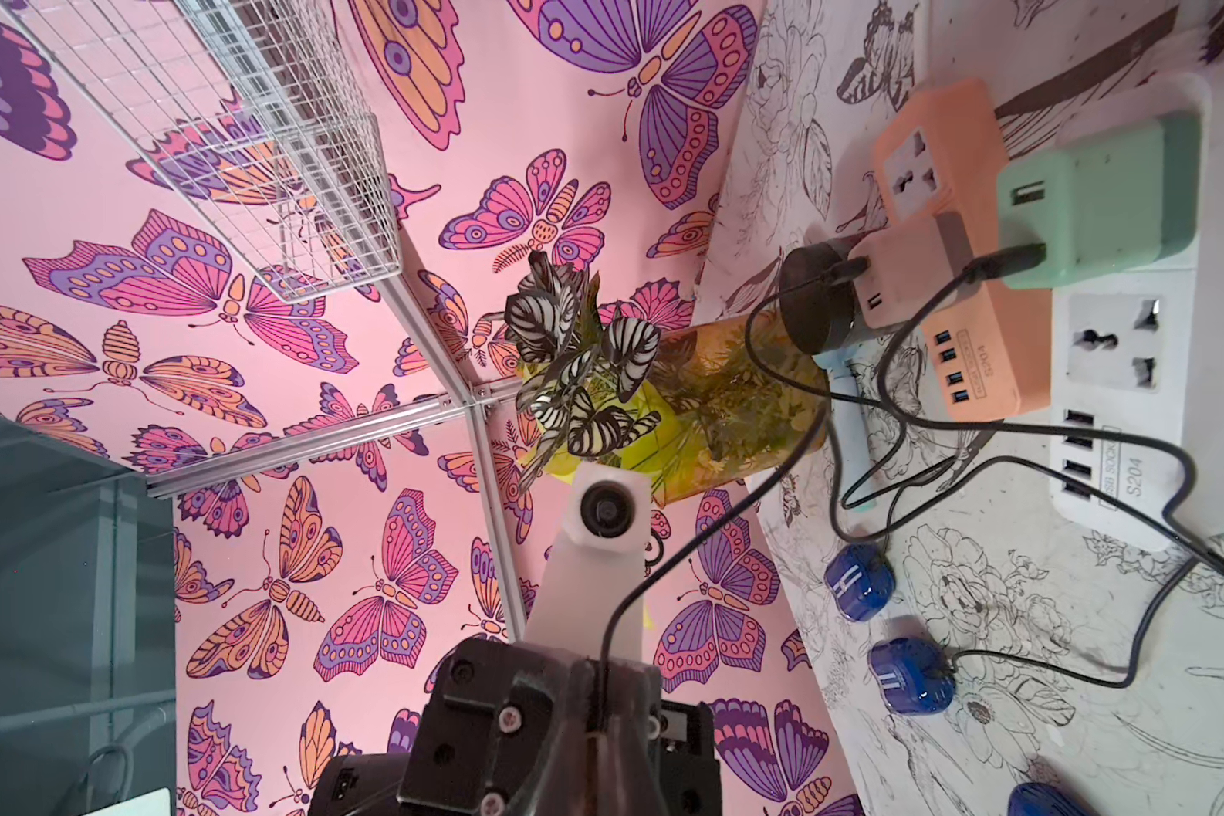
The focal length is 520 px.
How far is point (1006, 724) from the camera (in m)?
0.355
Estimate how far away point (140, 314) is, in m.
0.590
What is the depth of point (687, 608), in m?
0.816
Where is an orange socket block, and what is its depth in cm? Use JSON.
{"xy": [941, 149], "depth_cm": 25.3}
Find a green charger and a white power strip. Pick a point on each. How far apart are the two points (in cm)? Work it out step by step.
Green charger: pixel (1100, 198), depth ≈ 15.9 cm
White power strip: pixel (1161, 333), depth ≈ 18.2 cm
Offset in the image plane ≈ 5.6 cm
Depth offset = 18.2 - 15.9 = 2.3 cm
Straight-line distance = √(offset in the image plane² + depth offset²) = √(5.6² + 2.3²) = 6.1 cm
